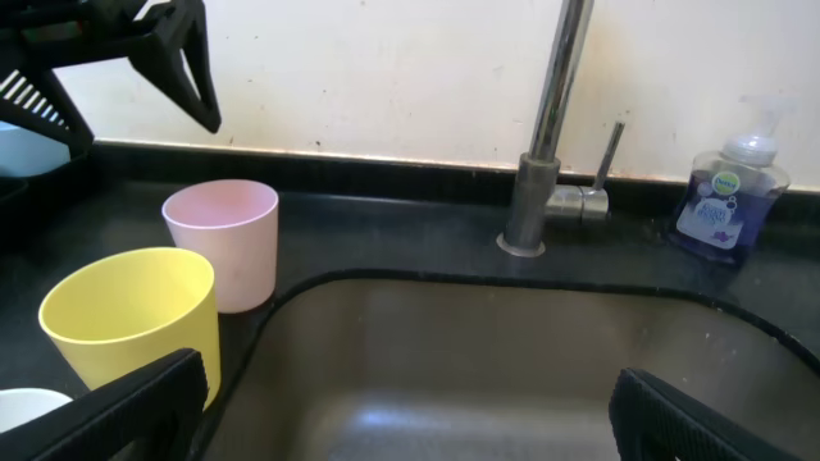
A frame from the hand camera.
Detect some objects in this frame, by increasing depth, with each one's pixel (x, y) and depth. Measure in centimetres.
- yellow cup: [119, 314]; 24.0 cm
- pink cup: [232, 223]; 32.1 cm
- metal faucet: [536, 194]; 38.6 cm
- dark kitchen sink: [359, 369]; 40.9 cm

